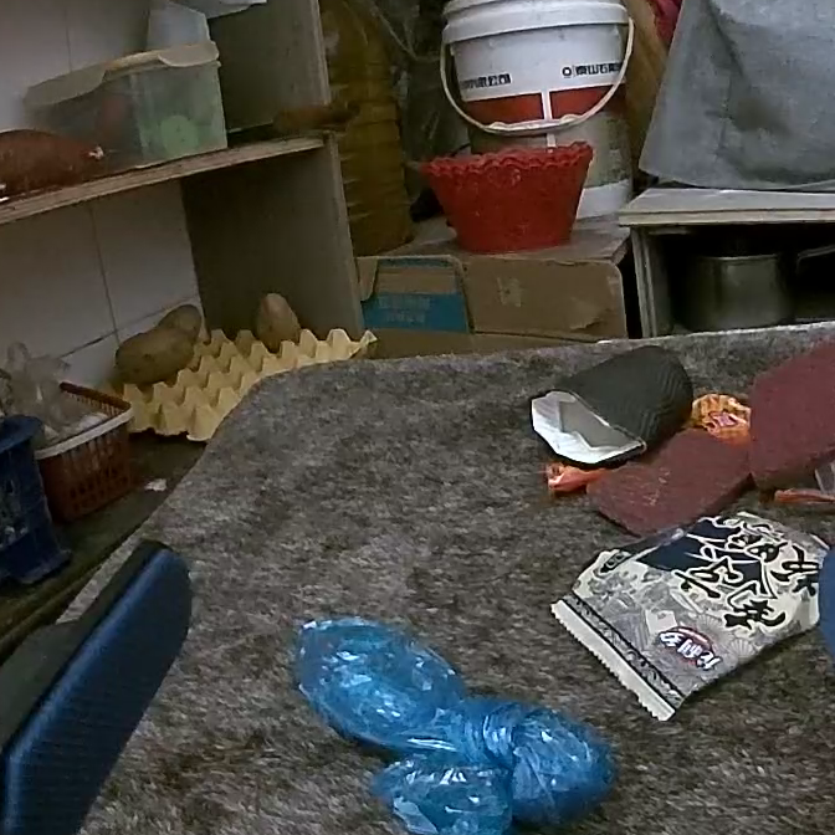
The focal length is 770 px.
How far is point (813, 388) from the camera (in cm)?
39.1
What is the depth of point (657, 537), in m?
0.332
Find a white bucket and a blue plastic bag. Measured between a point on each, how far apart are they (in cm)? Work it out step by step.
White bucket: at (537, 60), depth ≈ 110.6 cm
Blue plastic bag: at (482, 767), depth ≈ 20.6 cm
Offset across the image ≈ 54.6 cm
Depth offset = 110.6 − 20.6 = 90.0 cm
Straight-line distance = √(offset across the image² + depth offset²) = √(54.6² + 90.0²) = 105.3 cm
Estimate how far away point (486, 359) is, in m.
0.615
